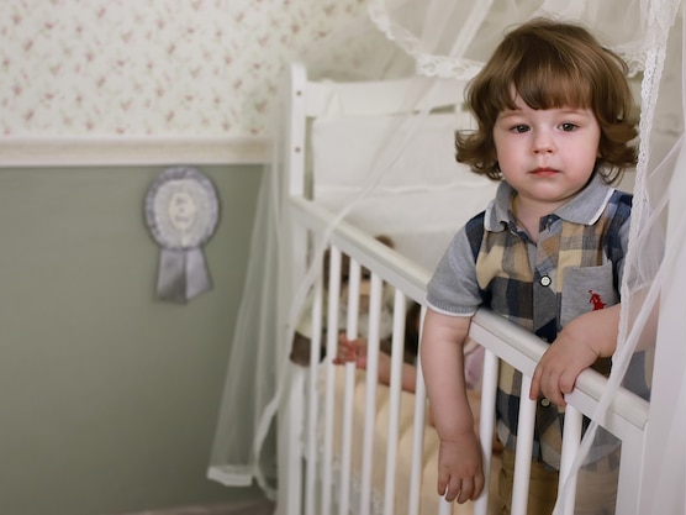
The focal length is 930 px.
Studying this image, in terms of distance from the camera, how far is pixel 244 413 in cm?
221

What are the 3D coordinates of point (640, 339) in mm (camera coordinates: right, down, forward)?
(283, 77, 882)

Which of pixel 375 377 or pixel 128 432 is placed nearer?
pixel 375 377

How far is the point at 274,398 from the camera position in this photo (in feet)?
6.69

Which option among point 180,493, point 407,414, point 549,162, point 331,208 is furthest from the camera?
point 180,493

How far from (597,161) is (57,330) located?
1452 mm

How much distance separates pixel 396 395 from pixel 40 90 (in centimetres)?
109

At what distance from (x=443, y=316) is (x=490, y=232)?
0.12 metres

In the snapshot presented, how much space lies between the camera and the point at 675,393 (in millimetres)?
808

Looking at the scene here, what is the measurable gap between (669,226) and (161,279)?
5.02 ft

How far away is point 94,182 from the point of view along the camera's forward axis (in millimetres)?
2092

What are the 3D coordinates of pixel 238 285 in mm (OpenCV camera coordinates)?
(-255, 70, 2266)

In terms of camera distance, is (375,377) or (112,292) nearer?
(375,377)

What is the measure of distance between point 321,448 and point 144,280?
61 centimetres

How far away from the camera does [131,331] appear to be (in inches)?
86.9

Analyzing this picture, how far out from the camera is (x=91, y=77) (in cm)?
202

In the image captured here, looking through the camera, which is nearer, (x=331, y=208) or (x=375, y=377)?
(x=375, y=377)

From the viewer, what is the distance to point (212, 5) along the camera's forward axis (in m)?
2.06

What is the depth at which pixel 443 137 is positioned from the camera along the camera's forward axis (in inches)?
78.3

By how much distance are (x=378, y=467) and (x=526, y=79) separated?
2.60 feet

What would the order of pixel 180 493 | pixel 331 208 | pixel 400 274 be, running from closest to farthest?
pixel 400 274 < pixel 331 208 < pixel 180 493

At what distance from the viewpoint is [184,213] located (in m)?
2.15

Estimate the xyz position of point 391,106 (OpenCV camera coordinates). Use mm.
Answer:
(107, -330, 2030)
